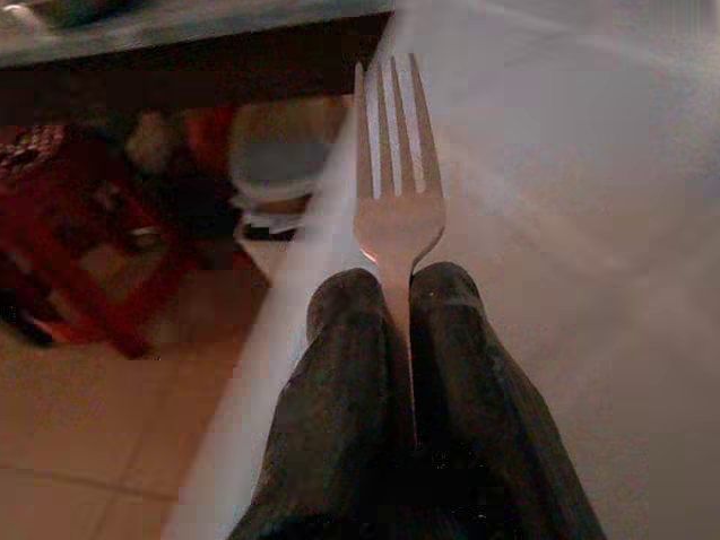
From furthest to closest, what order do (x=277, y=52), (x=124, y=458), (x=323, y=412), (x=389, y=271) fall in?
(x=124, y=458), (x=277, y=52), (x=389, y=271), (x=323, y=412)

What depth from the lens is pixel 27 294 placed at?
1.037 m

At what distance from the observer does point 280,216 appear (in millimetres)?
910

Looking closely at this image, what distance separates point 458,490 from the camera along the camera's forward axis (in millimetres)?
61

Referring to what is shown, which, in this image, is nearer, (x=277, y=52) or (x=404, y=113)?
(x=404, y=113)

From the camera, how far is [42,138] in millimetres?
866

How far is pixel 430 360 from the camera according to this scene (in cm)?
7.1

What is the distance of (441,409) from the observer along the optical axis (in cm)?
6.5

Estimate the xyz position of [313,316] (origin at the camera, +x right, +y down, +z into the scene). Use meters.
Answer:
(-0.008, 0.008, 0.081)

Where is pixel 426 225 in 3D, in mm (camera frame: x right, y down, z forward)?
(16, -11, 108)

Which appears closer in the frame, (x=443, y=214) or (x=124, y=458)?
(x=443, y=214)

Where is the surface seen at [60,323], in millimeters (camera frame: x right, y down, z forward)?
(-710, 127, 1075)

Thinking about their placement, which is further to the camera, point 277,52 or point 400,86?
point 277,52

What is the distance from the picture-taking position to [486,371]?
2.54 inches

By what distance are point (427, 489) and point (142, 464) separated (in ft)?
3.382

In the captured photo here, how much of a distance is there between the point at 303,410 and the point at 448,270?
0.142ft

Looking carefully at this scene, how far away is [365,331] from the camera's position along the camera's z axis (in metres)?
0.070

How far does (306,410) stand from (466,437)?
0.071 ft

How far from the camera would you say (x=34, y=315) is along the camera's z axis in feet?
3.492

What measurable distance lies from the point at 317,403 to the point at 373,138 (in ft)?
0.289

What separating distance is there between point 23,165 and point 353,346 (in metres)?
1.030

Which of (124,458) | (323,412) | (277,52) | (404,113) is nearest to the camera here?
(323,412)
